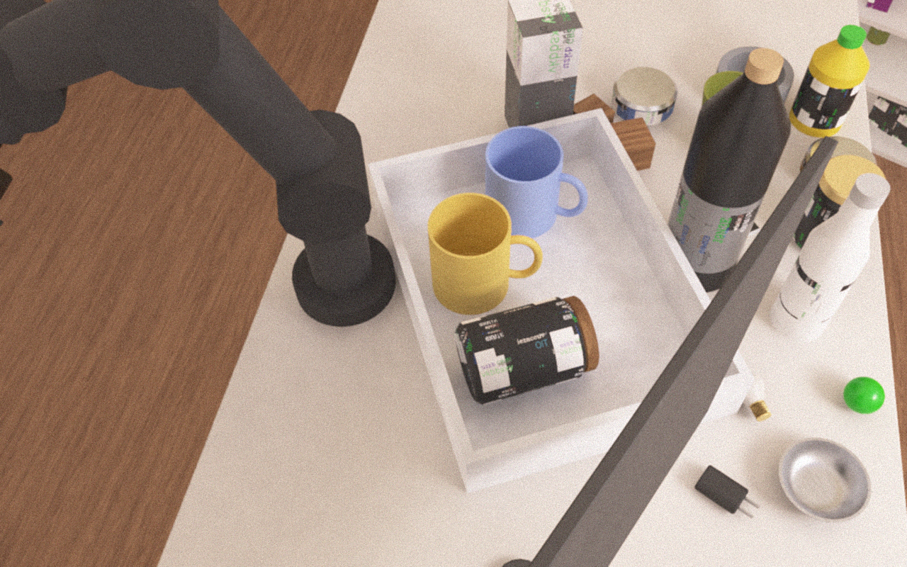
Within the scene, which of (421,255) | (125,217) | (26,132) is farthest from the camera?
(125,217)

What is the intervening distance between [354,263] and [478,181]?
239 mm

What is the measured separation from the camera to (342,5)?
8.958 ft

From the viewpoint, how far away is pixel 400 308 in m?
1.001

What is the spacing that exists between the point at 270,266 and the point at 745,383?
1508 millimetres

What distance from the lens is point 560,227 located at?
105.9cm

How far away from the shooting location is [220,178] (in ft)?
7.636

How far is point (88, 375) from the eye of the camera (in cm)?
199.1

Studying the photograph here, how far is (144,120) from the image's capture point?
2461 mm

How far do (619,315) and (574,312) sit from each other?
0.381ft

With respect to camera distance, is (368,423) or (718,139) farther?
(368,423)

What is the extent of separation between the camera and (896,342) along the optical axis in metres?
1.981

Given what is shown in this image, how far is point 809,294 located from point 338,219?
0.491 m

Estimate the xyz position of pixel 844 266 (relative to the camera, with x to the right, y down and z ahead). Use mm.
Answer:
(384, -17, 844)

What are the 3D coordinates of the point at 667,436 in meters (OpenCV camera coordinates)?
(0.132, 0.095, 0.530)

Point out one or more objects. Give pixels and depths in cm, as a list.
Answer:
- ball [864, 395]: 88.2 cm
- can [644, 95]: 114.0 cm

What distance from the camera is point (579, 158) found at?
1122mm

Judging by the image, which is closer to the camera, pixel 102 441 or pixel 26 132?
pixel 26 132
